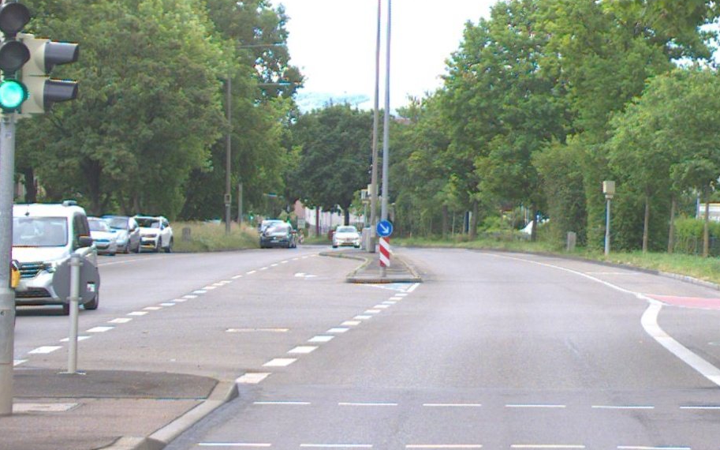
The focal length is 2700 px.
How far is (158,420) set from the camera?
19.3 meters

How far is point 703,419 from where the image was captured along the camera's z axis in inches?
806

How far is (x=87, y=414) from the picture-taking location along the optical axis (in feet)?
65.5

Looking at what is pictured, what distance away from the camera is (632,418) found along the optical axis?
20602mm

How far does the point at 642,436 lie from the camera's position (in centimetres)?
1889

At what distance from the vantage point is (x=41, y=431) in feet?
60.9

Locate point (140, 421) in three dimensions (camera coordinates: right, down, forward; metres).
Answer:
(-1.56, 1.38, 19.32)

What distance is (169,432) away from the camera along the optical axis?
61.3 feet

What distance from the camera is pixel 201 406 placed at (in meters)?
21.1

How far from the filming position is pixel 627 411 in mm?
20989
